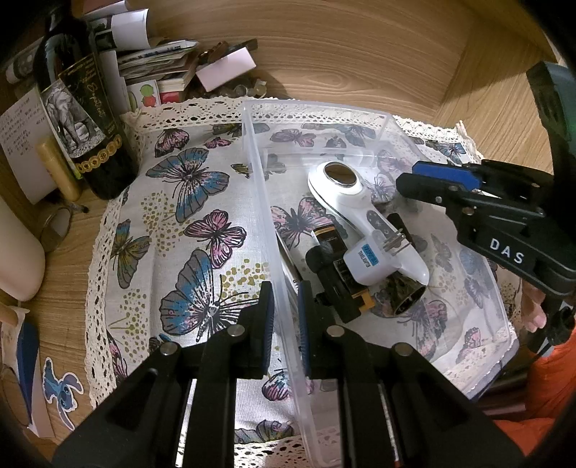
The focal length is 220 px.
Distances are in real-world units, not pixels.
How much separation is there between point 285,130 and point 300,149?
1.28 inches

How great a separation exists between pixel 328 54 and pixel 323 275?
0.33 m

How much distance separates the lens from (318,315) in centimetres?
9.3

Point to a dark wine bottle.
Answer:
(79, 107)

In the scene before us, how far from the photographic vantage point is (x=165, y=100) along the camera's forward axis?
0.19 meters

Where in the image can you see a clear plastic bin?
(262,187)

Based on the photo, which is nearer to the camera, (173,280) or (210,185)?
(173,280)

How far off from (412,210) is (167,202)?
263 mm

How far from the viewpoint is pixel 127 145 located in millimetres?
183

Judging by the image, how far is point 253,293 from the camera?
153 millimetres

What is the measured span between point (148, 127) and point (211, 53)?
0.12m

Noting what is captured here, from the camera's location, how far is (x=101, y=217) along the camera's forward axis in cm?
18.0

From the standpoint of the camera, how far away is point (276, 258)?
0.12 m

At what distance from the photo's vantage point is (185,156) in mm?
216

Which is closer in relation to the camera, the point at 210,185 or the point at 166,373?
the point at 166,373

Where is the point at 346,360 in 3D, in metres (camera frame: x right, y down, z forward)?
(0.020, 0.042, 0.063)

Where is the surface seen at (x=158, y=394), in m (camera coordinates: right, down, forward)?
(-0.039, 0.048, 0.045)

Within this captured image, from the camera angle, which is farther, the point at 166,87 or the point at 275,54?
the point at 275,54

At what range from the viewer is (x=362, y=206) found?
18.3cm

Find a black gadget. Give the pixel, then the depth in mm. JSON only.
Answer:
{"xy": [338, 284], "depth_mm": 155}
